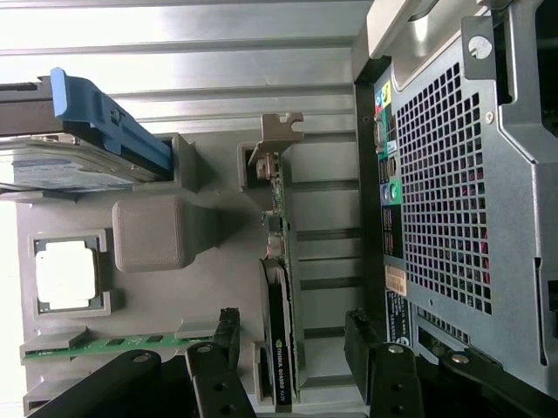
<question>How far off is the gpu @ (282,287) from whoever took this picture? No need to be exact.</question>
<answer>20 centimeters</answer>
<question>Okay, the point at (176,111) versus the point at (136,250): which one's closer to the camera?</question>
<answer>The point at (136,250)</answer>
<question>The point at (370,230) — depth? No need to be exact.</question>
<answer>26 centimeters</answer>
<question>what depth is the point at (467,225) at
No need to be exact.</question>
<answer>15 centimeters</answer>
